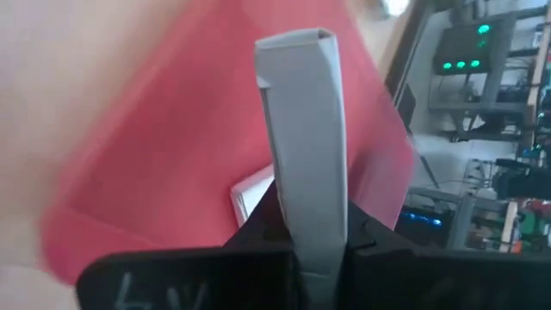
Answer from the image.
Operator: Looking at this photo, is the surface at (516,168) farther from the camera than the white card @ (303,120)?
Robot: yes
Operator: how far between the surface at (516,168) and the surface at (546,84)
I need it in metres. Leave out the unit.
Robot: 1.0
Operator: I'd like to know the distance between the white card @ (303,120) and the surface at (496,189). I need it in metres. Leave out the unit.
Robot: 4.0
